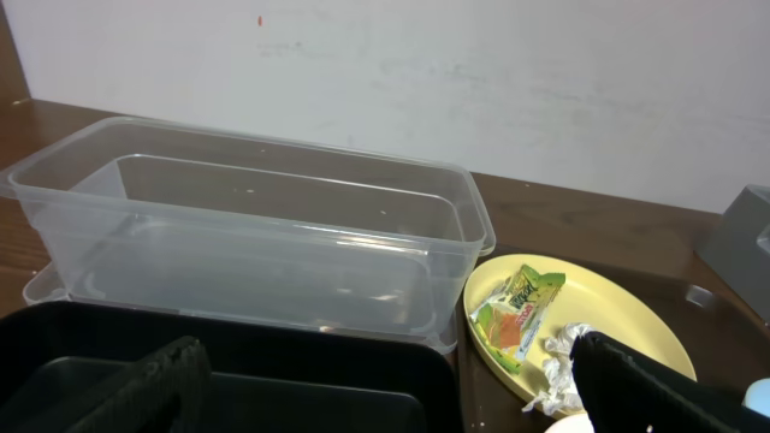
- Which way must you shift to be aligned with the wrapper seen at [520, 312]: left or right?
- To bring the tool in line with the wrapper seen at [520, 312], nudge it right.
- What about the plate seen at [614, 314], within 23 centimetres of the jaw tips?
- No.
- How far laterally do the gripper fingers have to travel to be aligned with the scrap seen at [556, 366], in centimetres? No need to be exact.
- The left/right gap between the gripper fingers and the scrap seen at [556, 366] measures 13 centimetres right.
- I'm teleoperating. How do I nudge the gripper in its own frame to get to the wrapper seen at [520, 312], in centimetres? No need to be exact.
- The fingertips will meet the wrapper seen at [520, 312] after a gripper-frame move of 11 centimetres right, 15 centimetres down and 20 centimetres forward.
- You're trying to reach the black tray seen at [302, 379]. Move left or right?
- Relative to the gripper, the black tray seen at [302, 379] is on the left.
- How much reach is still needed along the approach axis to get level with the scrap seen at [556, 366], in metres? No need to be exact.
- The fingertips would come level with the scrap seen at [556, 366] after a forward move of 0.14 metres.
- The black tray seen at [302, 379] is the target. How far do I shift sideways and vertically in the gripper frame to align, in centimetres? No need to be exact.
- The alignment correction needed for the black tray seen at [302, 379] in gripper coordinates is 6 centimetres left and 14 centimetres down.
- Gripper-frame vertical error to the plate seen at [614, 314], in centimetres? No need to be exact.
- The gripper's vertical error to the plate seen at [614, 314], expressed in its own frame, is 17 centimetres down.
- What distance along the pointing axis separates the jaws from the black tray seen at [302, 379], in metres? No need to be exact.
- Measured along the approach axis, the fingertips are short of the black tray seen at [302, 379] by 0.12 metres.
